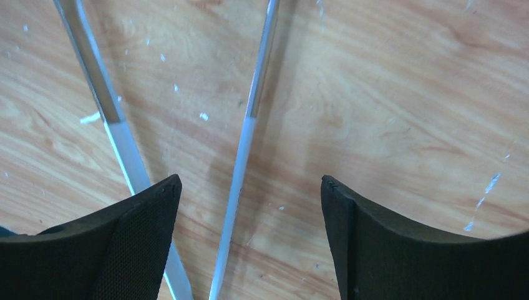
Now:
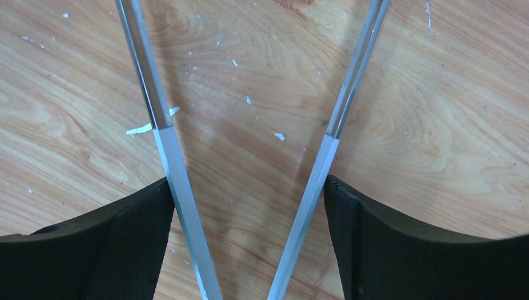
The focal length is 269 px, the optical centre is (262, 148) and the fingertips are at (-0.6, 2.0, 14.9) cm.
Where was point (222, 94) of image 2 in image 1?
[154, 85]
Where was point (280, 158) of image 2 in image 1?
[206, 135]
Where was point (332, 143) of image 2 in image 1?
[251, 122]
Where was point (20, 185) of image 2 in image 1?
out of view
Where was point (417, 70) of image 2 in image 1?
[315, 52]
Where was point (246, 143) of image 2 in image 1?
[177, 124]
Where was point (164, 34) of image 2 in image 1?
[105, 38]
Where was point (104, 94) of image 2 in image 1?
[60, 91]
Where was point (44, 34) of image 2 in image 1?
[10, 44]
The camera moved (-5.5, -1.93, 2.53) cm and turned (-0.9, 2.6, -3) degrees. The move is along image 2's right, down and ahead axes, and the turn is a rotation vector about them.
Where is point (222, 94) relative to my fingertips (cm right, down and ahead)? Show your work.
Same point in image 1: (154, 85)
Lens distortion: small
Without the rotation = (154, 85) rotated by (0.9, -2.6, 3) degrees = (143, 73)
Shift in x = 143 - 222 = -79 px
Pixels from centre = 143 - 262 = -119 px
Depth = (focal length × move right - pixels from centre × move ahead) / shift = (269 × (-5.5) - (-119) × 2.53) / (-79) = (-1479.5 - (-301.07)) / (-79) = -1178.43 / (-79) = 14.9 cm
Right of the camera = (x - centre x) × depth / focal length = (222 - 262) × 14.9 / 269 = -2.2 cm
Down from the camera = (y - centre y) × depth / focal length = (94 - 148) × 14.9 / 269 = -3.0 cm
Offset = (right, down, depth) - fingertips = (-2.2, -3.0, 14.9) - (-0.6, 2.0, 14.9) = (-1.6, -5.0, 0.0) cm
Between the fingers? no
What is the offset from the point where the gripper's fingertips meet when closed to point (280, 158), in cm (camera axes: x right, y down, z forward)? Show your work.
Same point in image 1: (206, 135)
Lens distortion: small
Without the rotation = (206, 135) rotated by (0.9, -2.6, 3) degrees = (194, 127)
Shift in x = 194 - 280 = -86 px
Pixels from centre = 194 - 262 = -68 px
Depth = (focal length × move right - pixels from centre × move ahead) / shift = (269 × (-5.5) - (-68) × 2.53) / (-86) = (-1479.5 - (-172.04)) / (-86) = -1307.46 / (-86) = 15.2 cm
Right of the camera = (x - centre x) × depth / focal length = (280 - 262) × 15.2 / 269 = 1.0 cm
Down from the camera = (y - centre y) × depth / focal length = (158 - 148) × 15.2 / 269 = 0.6 cm
Offset = (right, down, depth) - fingertips = (1.0, 0.6, 15.2) - (-0.6, 2.0, 14.9) = (1.6, -1.4, 0.3) cm
Between the fingers? maybe
